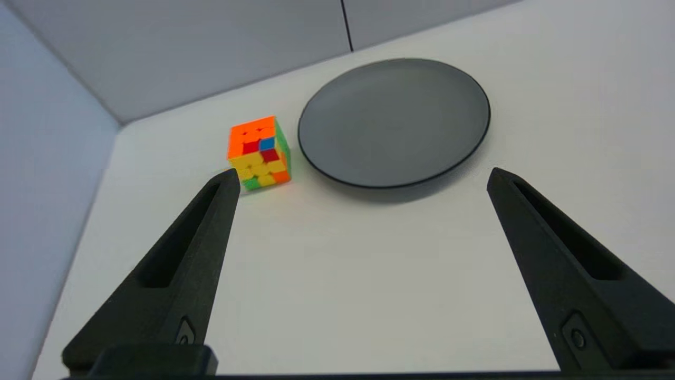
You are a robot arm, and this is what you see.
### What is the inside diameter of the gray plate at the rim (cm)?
20.4

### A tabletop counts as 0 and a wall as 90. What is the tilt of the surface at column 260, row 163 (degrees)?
90

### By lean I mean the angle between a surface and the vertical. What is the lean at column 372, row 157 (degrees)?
87

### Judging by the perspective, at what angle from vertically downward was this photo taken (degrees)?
41

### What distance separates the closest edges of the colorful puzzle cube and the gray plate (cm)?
1.4

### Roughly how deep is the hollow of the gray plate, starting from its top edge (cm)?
1.4

